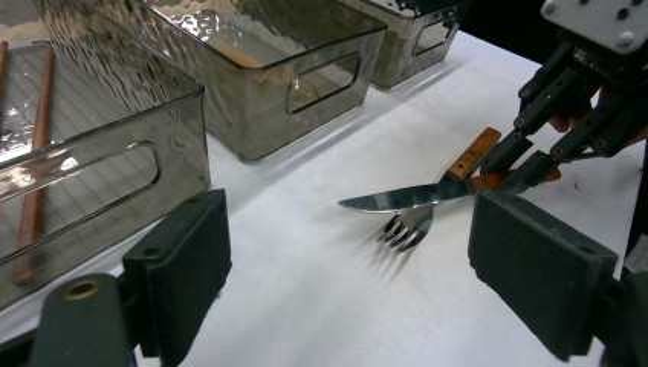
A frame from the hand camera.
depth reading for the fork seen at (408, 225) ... 228 mm.
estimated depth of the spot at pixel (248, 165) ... 246 mm.
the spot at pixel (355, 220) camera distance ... 226 mm.
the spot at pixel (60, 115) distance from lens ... 248 mm.
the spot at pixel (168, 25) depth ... 224 mm.
